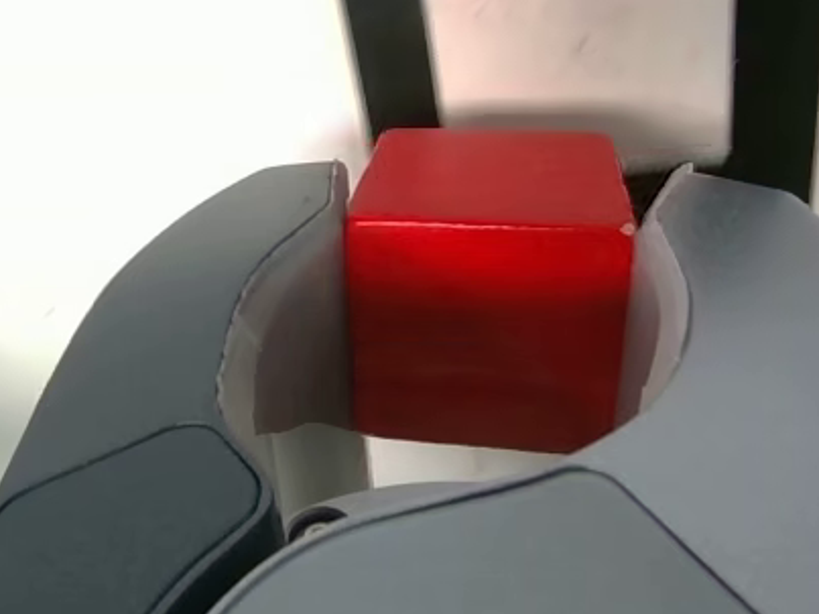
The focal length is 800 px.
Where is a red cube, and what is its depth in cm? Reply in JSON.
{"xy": [486, 238], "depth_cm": 10.8}
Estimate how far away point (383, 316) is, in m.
0.116
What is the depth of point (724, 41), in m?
0.163
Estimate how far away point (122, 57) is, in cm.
18.7
